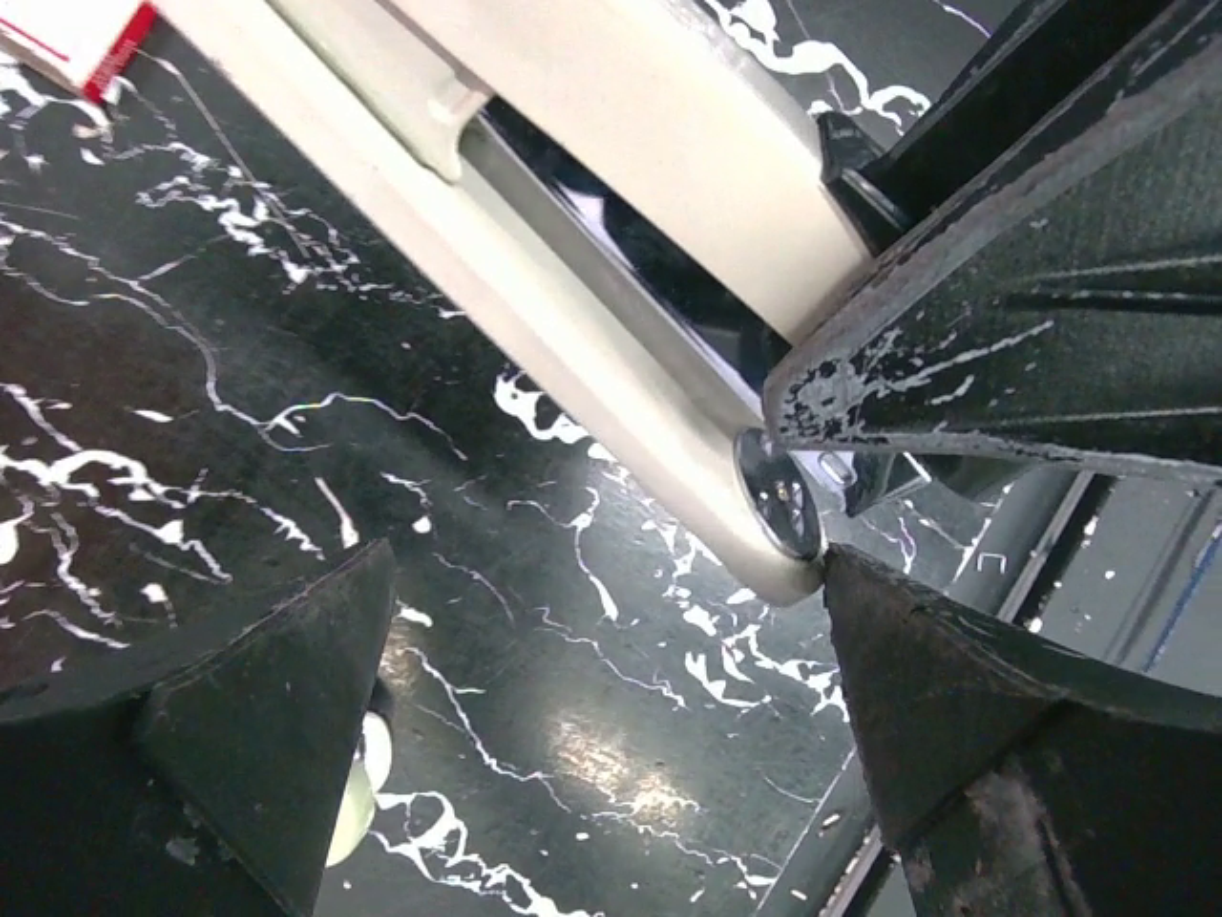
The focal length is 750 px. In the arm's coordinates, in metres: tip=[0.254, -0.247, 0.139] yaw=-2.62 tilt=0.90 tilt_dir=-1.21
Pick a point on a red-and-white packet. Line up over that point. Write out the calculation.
Red-and-white packet: at (79, 42)
Going straight down, the gripper lands at: (535, 523)
Error right in the image ≈ -0.146 m
Error up in the image ≈ 0.149 m
Image right, in the arm's axes = (cos(yaw), sin(yaw)) = (cos(-2.62), sin(-2.62)) = (-0.867, -0.498)
Image up, in the arm's axes = (-sin(yaw), cos(yaw)) = (0.498, -0.867)
Move = error right · image right + error up · image up = -0.146 · (-0.867, -0.498) + 0.149 · (0.498, -0.867) = (0.201, -0.056) m
Target = tip + move = (0.254, -0.247) + (0.201, -0.056) = (0.455, -0.303) m
Distance to move = √(0.201² + (-0.056)²) = 0.209 m
Lined up already (within 0.02 m)? 0.209 ≥ 0.02, so no
